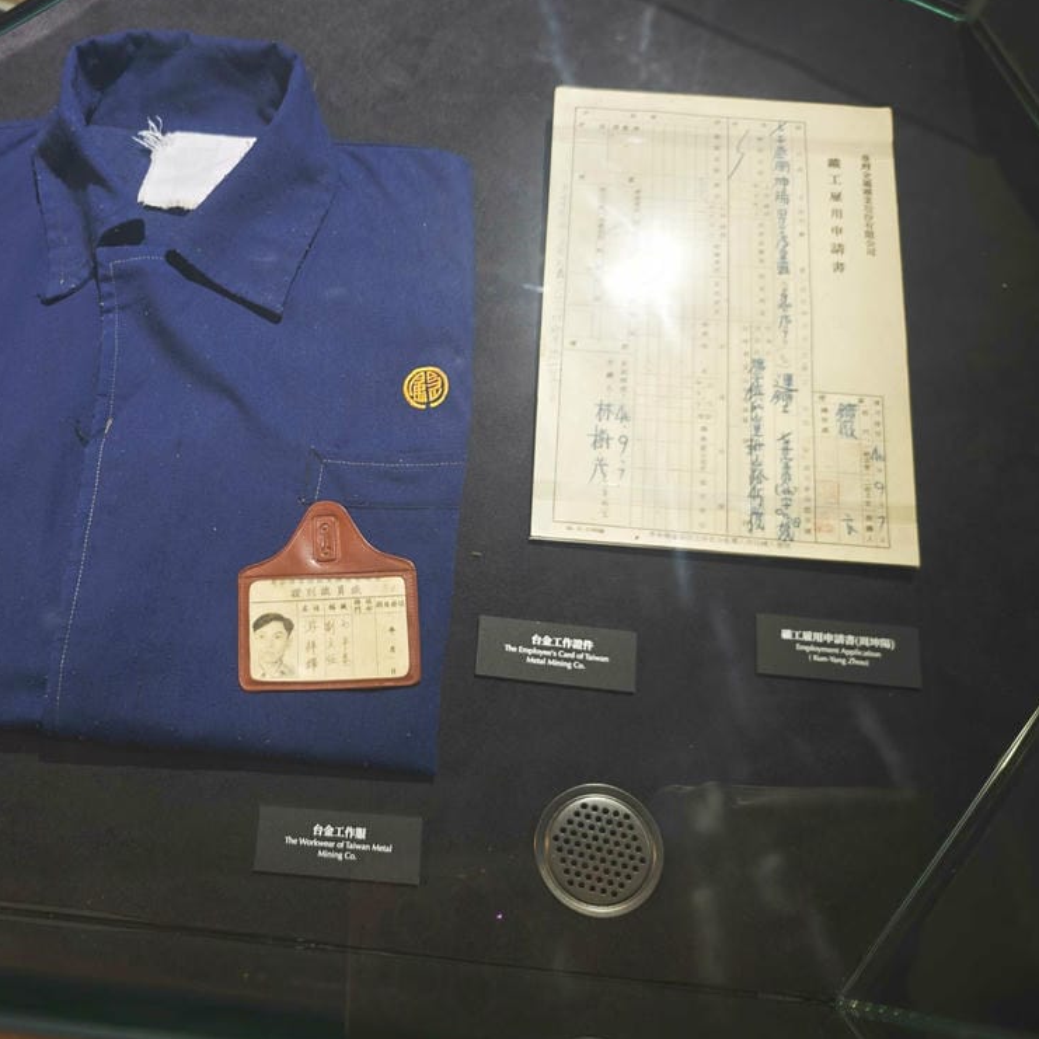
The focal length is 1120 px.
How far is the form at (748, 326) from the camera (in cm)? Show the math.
Endpoints: (724, 96), (724, 554)
Actual size ≈ 28.1 cm
Apparent size = 554 - 96 = 458 px
Distance = focal length × actual size / apparent size = 1120 × 28.1 / 458 = 68.7 cm
